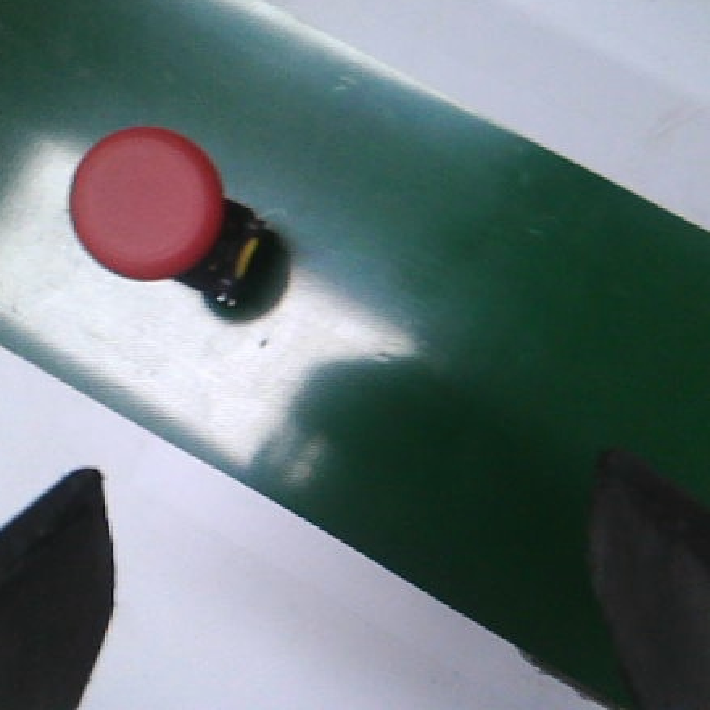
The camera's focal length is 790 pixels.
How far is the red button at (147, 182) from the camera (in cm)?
13.0
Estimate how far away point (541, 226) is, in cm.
25.9
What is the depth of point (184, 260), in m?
0.13
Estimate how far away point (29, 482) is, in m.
0.33
